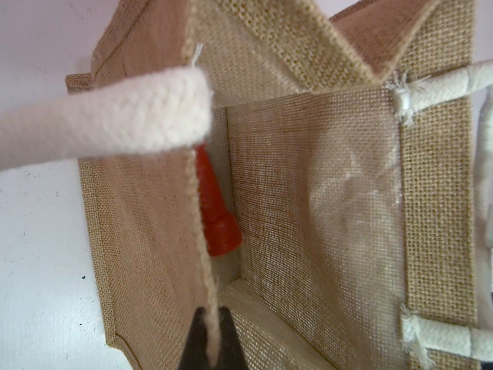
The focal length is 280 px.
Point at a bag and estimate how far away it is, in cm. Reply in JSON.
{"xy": [343, 173], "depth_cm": 18.2}
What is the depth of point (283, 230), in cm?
23.1
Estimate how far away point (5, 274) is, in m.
0.262
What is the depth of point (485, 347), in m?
0.143
